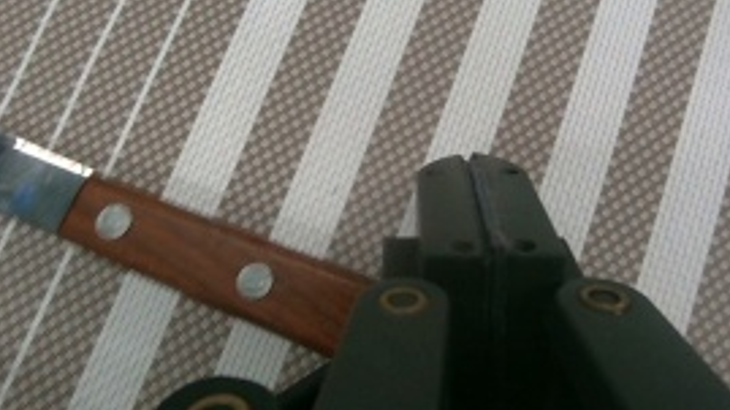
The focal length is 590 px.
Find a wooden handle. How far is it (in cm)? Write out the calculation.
Pixel: (191, 251)
Opposite edges: (196, 300), (228, 225)
Size in pixels = √((228 - 196)² + (300 - 225)²) = 82 px
Real size ≈ 1.4 cm
Depth = focal length · real size / size in pixels = 590 · 1.4 / 82 = 10.1 cm
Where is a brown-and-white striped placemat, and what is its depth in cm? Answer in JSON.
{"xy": [261, 23], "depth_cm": 12.0}
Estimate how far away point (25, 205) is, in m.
0.108
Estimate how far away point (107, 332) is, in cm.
10.7
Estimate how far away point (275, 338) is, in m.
0.107
